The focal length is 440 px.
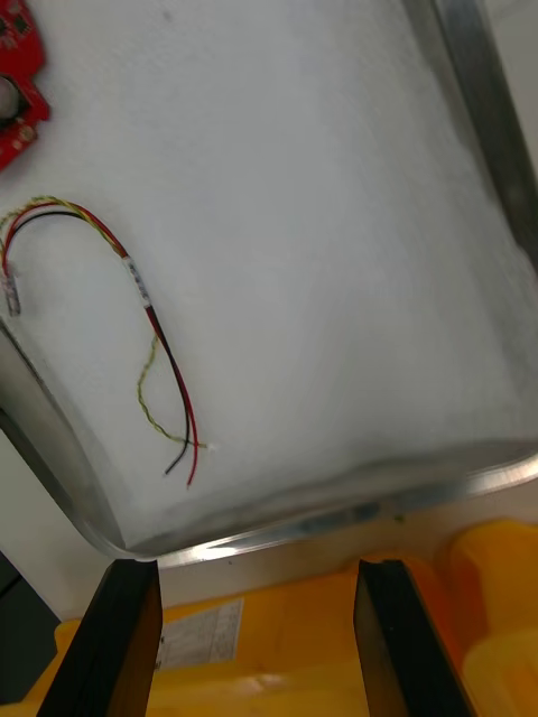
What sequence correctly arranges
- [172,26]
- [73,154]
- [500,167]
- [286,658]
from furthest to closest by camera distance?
[286,658], [73,154], [172,26], [500,167]

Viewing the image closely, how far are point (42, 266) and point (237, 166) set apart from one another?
4.30 inches

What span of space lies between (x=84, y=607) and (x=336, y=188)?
0.34 m

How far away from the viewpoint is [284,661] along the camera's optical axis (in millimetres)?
216

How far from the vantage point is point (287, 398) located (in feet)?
0.72

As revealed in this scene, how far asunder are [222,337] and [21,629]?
320 millimetres

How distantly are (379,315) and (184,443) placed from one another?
123mm

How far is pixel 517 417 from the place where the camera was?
0.665ft

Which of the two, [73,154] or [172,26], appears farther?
[73,154]

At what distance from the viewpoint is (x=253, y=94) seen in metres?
0.17

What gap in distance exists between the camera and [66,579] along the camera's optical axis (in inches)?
12.69

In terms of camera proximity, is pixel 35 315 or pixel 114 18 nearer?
pixel 114 18

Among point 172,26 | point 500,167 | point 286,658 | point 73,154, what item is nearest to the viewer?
point 500,167

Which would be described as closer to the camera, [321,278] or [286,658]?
[321,278]

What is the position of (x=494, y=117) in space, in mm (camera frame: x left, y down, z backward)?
(-74, -76, -138)

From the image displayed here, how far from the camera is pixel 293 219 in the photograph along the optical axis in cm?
18.6

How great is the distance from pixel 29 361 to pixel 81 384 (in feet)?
0.10

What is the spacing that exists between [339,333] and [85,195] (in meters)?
0.13

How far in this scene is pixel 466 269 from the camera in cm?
18.1

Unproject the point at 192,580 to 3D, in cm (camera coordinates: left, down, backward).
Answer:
(4.5, 14.9, -29.3)

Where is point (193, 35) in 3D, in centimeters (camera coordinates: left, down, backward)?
(2.5, -12.4, -16.8)

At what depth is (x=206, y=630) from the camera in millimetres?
271

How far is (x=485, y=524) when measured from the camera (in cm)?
22.9
